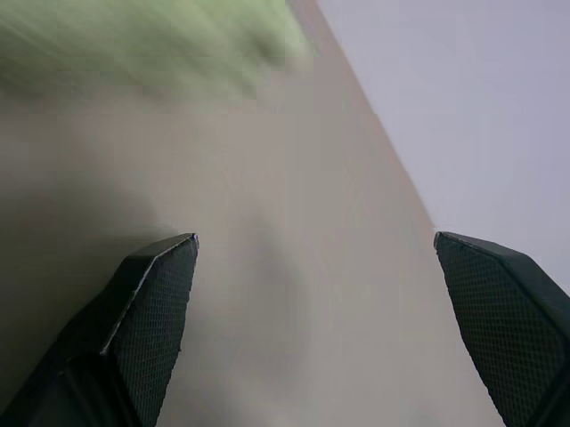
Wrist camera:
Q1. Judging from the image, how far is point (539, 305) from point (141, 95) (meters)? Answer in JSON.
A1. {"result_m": 0.114}

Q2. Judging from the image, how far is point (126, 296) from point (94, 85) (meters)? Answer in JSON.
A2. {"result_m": 0.062}

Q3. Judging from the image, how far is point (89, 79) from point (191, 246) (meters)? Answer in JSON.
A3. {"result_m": 0.052}

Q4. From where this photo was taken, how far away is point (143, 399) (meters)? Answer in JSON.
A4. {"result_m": 0.066}

